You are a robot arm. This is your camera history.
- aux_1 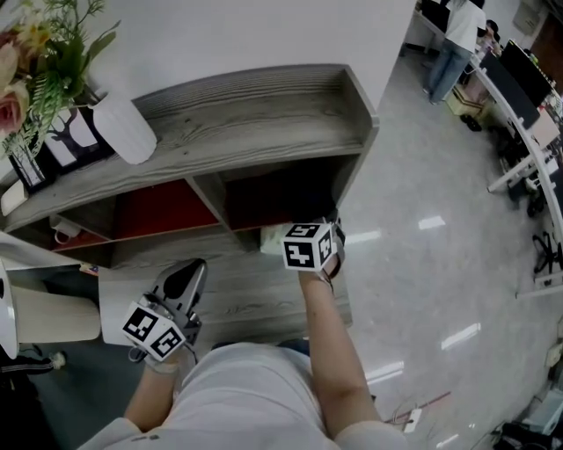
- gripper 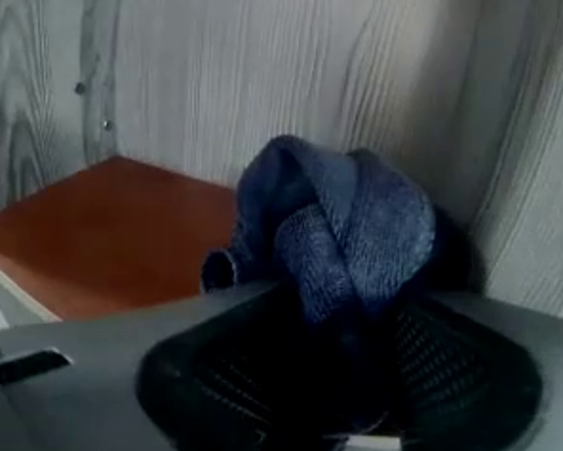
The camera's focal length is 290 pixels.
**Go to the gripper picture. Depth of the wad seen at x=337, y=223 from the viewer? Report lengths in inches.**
I'd say 3.6 inches.

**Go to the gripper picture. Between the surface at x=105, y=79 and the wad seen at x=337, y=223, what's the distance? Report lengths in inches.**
8.1 inches

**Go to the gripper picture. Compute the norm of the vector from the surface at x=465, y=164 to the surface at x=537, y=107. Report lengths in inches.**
Looks like 2.3 inches.

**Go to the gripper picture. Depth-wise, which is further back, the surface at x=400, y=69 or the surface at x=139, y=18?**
Looks like the surface at x=139, y=18.

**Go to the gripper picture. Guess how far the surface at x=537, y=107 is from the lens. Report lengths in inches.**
About 2.6 inches from the camera.

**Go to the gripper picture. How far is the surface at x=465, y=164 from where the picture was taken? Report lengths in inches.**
Looks like 4.9 inches.

